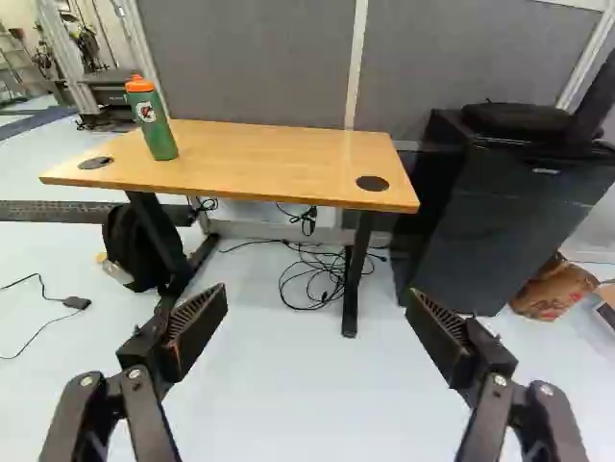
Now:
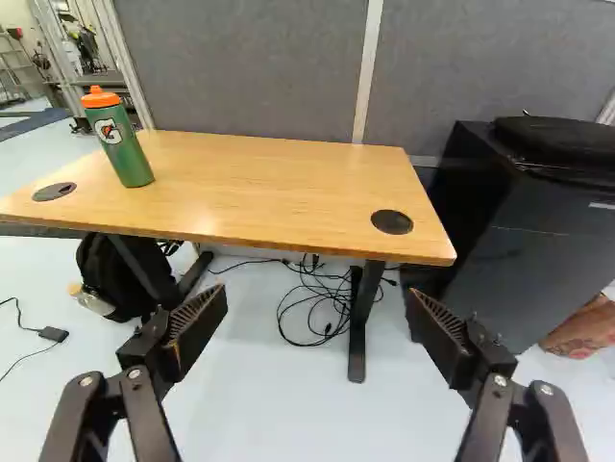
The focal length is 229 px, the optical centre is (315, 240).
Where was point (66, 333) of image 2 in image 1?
[89, 302]
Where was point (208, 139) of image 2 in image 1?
[218, 126]
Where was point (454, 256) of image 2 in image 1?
[418, 204]
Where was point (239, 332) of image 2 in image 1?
[246, 299]
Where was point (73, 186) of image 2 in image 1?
[111, 159]
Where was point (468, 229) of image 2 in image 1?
[440, 198]
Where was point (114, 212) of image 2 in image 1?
[150, 177]
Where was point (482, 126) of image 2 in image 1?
[453, 113]
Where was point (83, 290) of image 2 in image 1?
[107, 259]
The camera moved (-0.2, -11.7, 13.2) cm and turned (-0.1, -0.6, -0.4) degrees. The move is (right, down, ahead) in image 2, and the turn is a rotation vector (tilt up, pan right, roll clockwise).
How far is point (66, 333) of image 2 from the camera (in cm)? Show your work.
Same point in image 1: (89, 302)
Lens distortion: too large to triangulate
Estimated depth ≈ 99.5 cm
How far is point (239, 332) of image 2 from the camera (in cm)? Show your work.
Same point in image 1: (246, 299)
Lens distortion: small
Without the rotation = (246, 299) rotated by (0.1, 0.6, 0.4) degrees = (248, 298)
Shift in y = 298 - 332 = -34 px
Pixels from centre = 298 - 240 = 58 px
Depth = (focal length * move down - pixels from centre * move ahead) / shift = (229 * (-11.7) - 58 * 13.2) / (-34) = (-2679.3 - 765.6) / (-34) = -3444.9 / (-34) = 101.3 cm
